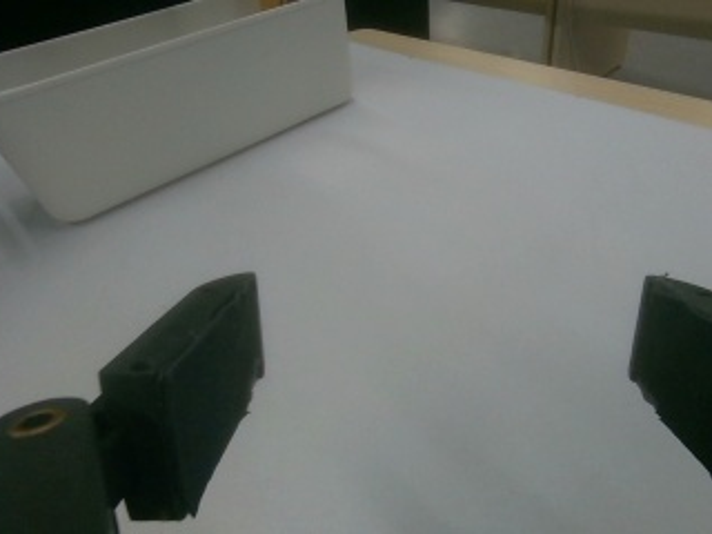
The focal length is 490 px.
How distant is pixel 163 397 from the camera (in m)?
0.065

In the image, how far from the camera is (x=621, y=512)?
161 millimetres

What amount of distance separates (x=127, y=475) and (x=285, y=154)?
1.134 ft

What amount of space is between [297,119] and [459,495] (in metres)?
0.332

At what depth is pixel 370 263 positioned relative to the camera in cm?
28.0

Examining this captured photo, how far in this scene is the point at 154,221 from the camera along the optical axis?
0.347 metres

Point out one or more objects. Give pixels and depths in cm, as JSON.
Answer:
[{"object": "bin", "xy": [154, 101], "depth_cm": 34.5}]

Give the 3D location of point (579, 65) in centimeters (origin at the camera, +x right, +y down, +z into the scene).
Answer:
(89.5, -80.8, 185.3)

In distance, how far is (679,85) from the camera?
1.876m

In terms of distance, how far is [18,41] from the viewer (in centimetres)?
64.7

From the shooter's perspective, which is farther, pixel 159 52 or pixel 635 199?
pixel 159 52

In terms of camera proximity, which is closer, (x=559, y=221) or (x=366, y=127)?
(x=559, y=221)

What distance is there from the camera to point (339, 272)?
279mm

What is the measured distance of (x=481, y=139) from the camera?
1.203ft

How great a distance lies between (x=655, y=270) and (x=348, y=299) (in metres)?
0.163

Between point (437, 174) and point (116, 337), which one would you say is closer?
point (116, 337)

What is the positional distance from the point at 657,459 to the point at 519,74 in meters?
0.434

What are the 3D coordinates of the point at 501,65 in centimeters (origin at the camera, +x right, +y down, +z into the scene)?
(16.3, -22.6, 52.7)
